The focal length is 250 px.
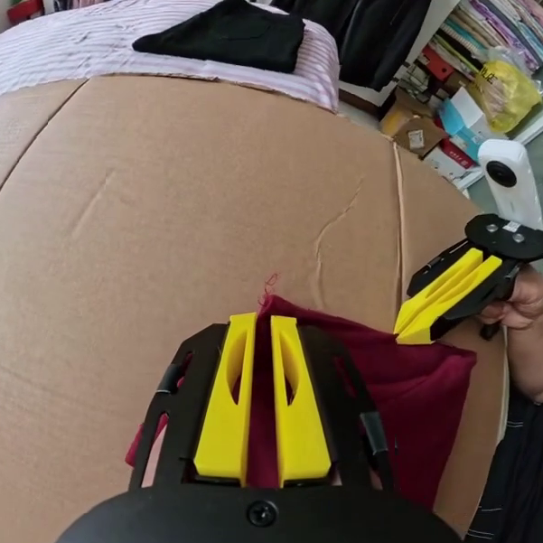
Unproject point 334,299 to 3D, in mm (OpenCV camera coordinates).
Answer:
(74, 31, 290)

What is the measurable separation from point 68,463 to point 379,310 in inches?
16.09

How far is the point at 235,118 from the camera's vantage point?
36.5 cm

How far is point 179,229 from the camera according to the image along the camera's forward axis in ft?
0.921

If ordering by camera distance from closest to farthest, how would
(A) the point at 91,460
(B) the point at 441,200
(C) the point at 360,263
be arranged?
(A) the point at 91,460, (C) the point at 360,263, (B) the point at 441,200

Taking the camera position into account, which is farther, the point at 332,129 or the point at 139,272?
the point at 332,129

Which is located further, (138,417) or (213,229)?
(213,229)

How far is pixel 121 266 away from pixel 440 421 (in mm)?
406

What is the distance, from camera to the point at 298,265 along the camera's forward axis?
29.5 centimetres

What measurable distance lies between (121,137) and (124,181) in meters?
0.093

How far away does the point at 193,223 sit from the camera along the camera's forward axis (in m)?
0.287

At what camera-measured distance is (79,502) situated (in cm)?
14.6

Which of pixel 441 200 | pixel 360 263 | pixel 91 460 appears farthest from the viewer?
pixel 441 200

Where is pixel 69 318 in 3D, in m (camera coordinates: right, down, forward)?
(-0.220, 0.042, 0.218)

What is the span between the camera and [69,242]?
24.7 centimetres

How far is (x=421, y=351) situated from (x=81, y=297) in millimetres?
390

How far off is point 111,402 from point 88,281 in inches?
5.29

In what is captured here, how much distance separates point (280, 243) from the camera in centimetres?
30.0

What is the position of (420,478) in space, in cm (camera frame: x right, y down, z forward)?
(18.5, 23.3, 20.2)

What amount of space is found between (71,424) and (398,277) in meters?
0.437

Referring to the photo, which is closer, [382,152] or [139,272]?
[139,272]

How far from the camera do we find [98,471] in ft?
0.550

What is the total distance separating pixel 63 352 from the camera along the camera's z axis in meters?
0.204
